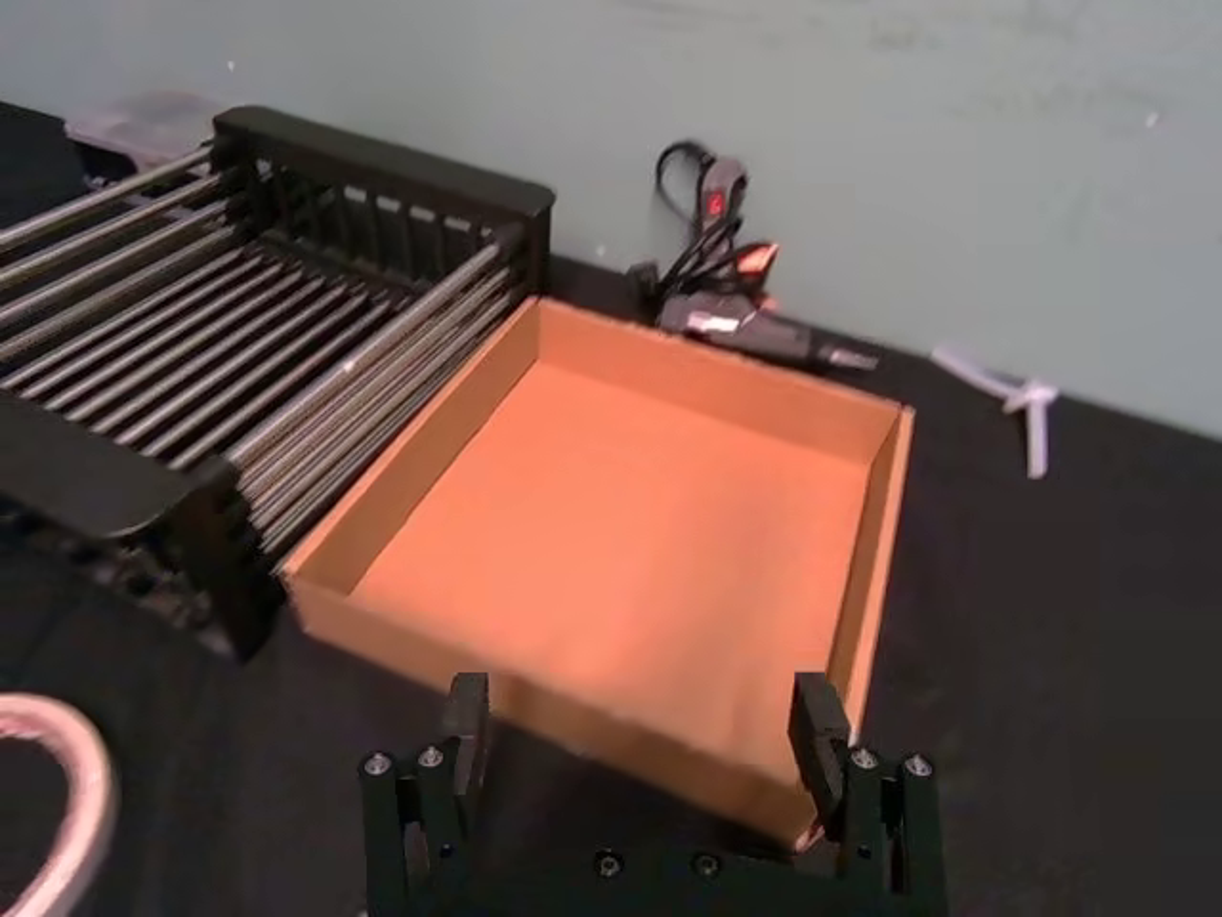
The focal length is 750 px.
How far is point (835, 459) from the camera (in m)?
0.385
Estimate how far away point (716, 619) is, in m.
0.309
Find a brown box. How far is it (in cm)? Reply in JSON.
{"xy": [634, 524], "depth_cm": 34.3}
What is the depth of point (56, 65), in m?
0.607
